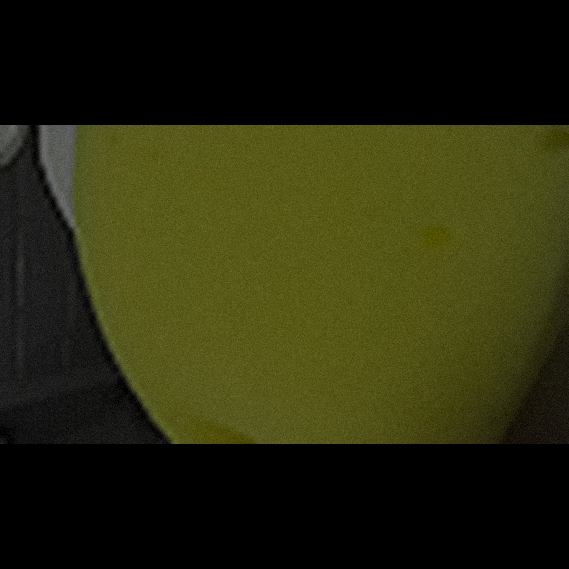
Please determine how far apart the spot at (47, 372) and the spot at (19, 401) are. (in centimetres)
6.7 cm.
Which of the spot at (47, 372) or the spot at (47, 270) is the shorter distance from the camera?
The spot at (47, 270).
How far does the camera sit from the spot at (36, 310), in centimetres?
78.1 cm.
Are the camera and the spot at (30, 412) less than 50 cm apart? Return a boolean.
False
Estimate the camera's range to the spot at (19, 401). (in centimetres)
81.9 cm.
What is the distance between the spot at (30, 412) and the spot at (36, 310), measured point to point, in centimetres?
19.1 cm.
